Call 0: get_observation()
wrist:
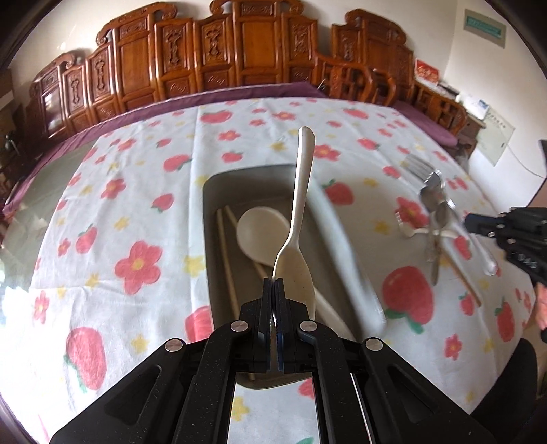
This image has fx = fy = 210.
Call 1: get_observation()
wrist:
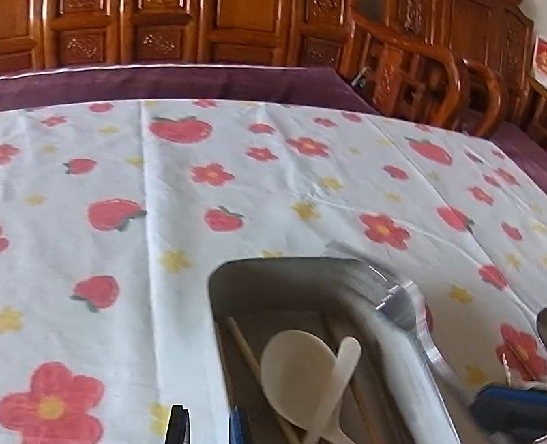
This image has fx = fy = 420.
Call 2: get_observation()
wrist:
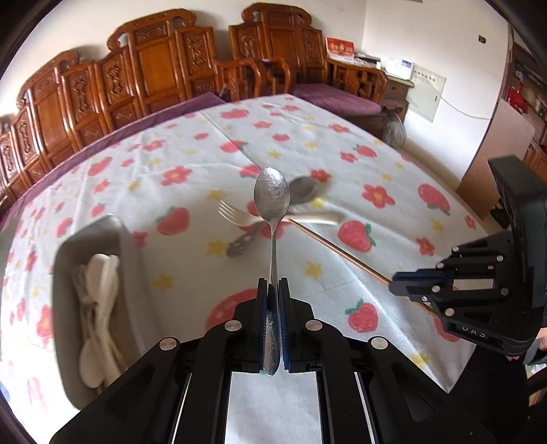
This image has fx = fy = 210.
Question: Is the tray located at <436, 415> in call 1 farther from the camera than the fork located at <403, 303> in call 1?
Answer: No

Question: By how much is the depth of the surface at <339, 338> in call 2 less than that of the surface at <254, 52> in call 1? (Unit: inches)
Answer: 44.2

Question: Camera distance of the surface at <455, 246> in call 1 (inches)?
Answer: 17.0

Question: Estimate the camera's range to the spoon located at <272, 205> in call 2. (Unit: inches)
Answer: 6.3

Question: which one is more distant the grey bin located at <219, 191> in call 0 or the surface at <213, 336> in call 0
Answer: grey bin located at <219, 191> in call 0

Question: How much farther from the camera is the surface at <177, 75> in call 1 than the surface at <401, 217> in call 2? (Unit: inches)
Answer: 29.7

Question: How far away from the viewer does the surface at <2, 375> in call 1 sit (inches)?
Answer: 8.4

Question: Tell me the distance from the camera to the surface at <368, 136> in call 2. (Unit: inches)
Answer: 17.1

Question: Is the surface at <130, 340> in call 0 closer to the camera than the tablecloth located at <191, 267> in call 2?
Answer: Yes

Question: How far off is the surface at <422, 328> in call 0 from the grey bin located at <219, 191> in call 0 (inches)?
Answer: 11.0

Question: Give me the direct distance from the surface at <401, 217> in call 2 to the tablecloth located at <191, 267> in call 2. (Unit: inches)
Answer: 11.6

